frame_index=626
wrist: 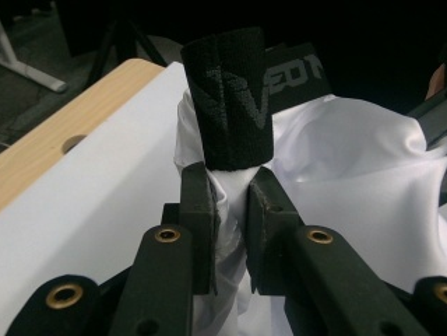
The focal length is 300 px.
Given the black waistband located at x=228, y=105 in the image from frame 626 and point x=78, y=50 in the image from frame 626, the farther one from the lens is point x=78, y=50 in the image from frame 626.
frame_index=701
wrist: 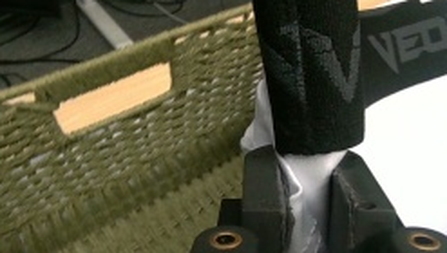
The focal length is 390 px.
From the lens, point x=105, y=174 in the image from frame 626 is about 15.6 inches away.
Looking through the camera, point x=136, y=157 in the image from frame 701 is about 12.6 inches away.
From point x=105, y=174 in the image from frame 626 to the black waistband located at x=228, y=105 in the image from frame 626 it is 13.7 inches.
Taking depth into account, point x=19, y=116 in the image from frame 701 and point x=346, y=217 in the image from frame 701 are 8.5 inches apart.
